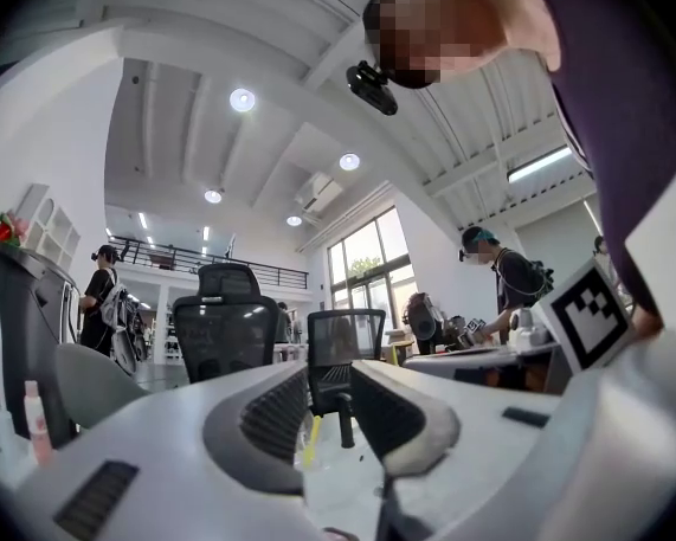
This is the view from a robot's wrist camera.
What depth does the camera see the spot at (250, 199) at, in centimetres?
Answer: 544.7 centimetres.
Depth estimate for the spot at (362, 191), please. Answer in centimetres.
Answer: 482.7 centimetres.
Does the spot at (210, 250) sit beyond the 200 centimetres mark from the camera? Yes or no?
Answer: Yes.
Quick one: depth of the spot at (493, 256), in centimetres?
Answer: 88.6 centimetres.
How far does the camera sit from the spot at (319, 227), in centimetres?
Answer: 620.8 centimetres.
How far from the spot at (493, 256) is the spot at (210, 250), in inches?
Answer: 246.8 inches.
